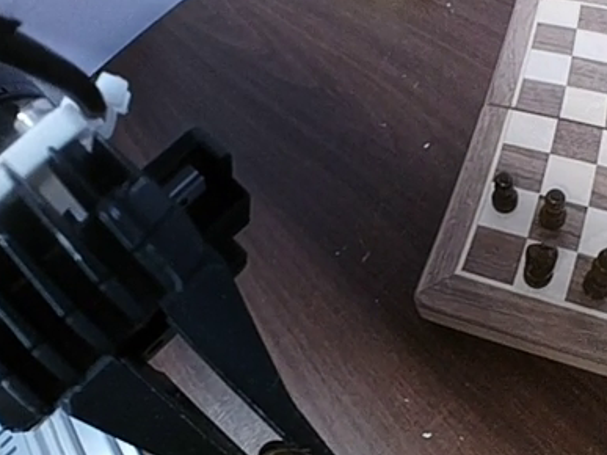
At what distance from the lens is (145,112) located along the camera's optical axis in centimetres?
49.0

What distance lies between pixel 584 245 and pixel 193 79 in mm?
372

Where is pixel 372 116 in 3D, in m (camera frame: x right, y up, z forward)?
(0.052, 0.083, 0.394)

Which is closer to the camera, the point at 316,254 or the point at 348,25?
the point at 316,254

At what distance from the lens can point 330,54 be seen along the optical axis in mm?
442

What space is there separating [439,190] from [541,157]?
0.238ft

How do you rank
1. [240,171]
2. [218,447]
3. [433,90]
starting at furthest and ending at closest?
[240,171] → [433,90] → [218,447]

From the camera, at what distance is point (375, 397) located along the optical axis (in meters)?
0.298

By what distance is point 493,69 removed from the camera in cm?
37.7

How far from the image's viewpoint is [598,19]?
1.103 ft

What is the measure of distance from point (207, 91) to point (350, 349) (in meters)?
0.276

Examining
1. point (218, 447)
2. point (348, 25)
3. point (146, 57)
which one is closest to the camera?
point (218, 447)

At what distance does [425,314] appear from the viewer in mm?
299

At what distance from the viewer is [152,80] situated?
509 mm

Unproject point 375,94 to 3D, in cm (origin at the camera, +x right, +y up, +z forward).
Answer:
(5.6, 10.3, 40.4)

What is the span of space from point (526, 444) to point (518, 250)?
10.9 cm

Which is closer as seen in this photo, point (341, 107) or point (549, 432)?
point (549, 432)

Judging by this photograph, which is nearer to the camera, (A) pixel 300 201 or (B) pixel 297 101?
(A) pixel 300 201

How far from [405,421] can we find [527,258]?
0.114 metres

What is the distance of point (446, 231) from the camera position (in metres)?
0.305

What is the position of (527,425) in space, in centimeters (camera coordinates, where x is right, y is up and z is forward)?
(12.3, -10.9, 26.1)

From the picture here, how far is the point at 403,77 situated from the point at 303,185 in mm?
119

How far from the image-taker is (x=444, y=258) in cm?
29.8
